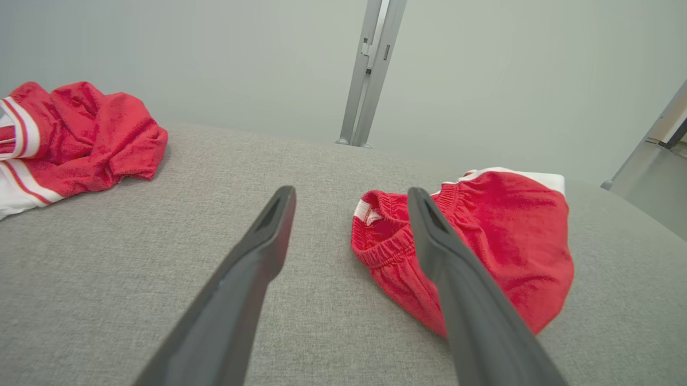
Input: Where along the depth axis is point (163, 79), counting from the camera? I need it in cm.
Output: Roughly 64.4 centimetres.
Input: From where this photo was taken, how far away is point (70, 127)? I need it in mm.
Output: Roughly 262 millimetres.
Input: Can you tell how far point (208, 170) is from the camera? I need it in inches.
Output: Roughly 12.4 inches.
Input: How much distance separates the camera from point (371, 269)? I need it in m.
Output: Roughly 0.229 metres.
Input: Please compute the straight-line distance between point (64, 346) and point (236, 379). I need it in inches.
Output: Roughly 7.0 inches.
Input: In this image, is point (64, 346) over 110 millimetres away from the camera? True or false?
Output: True.
